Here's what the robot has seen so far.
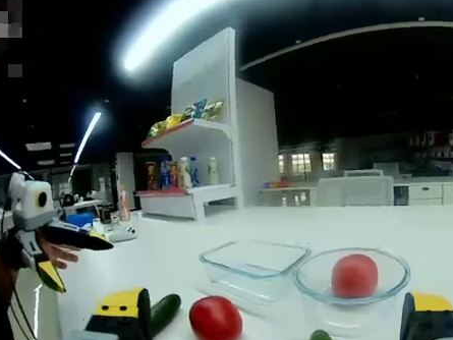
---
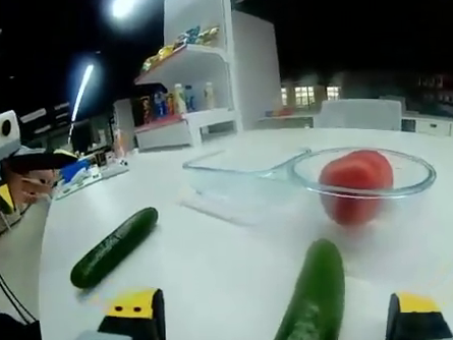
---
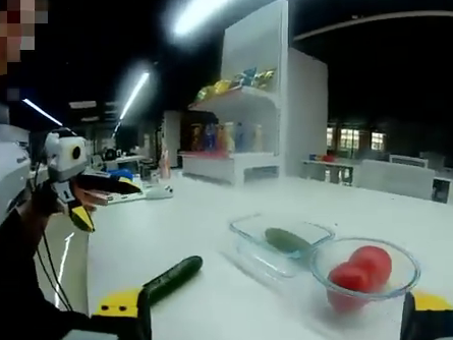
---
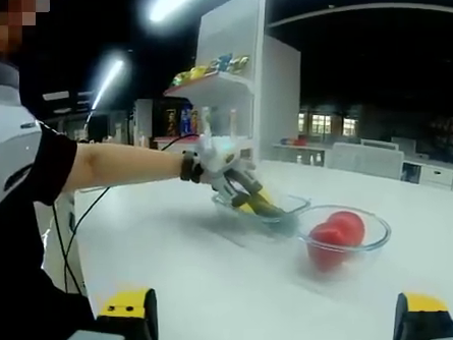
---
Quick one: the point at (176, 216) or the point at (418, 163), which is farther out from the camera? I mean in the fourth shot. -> The point at (418, 163).
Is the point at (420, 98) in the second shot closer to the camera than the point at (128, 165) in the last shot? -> No.
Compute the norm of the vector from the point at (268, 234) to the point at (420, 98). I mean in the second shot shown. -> 3.97 metres.
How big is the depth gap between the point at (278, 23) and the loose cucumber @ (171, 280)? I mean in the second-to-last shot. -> 0.94 metres.
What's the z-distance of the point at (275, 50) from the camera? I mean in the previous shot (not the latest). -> 1.28 metres.
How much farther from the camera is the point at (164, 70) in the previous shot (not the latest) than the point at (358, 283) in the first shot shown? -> 4.19 metres.
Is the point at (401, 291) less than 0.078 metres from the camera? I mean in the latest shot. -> No.
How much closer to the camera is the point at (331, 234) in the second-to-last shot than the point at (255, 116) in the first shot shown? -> 3.25 metres.
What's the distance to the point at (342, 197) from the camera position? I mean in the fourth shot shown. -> 0.62 metres.
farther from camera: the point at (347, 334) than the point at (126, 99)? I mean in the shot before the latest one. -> No.
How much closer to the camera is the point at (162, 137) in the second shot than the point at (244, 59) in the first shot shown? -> 1.92 metres.
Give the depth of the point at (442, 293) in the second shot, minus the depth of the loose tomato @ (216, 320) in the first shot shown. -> -0.13 metres.
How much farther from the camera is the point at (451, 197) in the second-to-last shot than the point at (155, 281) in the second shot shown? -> 1.03 metres.
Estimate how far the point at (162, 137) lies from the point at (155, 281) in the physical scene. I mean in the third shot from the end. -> 1.17 metres.
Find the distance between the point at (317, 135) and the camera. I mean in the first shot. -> 3.88 metres.
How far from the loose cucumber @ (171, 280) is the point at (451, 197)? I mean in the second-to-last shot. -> 2.46 metres.
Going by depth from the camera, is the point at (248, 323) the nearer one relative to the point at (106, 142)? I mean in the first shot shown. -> Yes.
